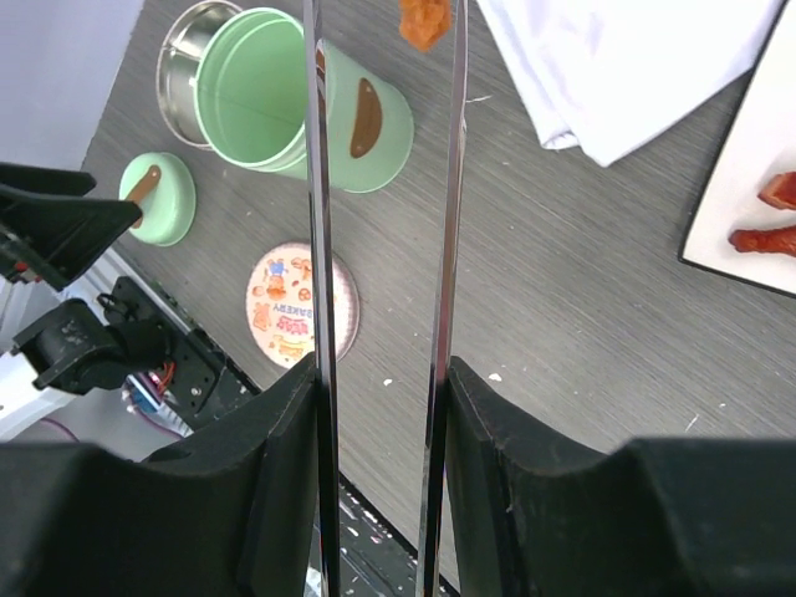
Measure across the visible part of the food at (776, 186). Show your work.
Actual size ≈ 2.0 cm
Opposite edges: (776, 175), (776, 207)
Size in pixels = 207 − 175 = 32 px
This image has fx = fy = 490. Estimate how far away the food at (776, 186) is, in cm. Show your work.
Distance from the camera = focal length × actual size / size in pixels = 490 × 2.0 / 32 = 30.6 cm
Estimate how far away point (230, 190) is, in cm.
54.2
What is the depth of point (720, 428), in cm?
36.1
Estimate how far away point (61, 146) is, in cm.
67.3
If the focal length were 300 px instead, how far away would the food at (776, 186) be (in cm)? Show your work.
Distance from the camera = focal length × actual size / size in pixels = 300 × 2.0 / 32 = 18.8 cm
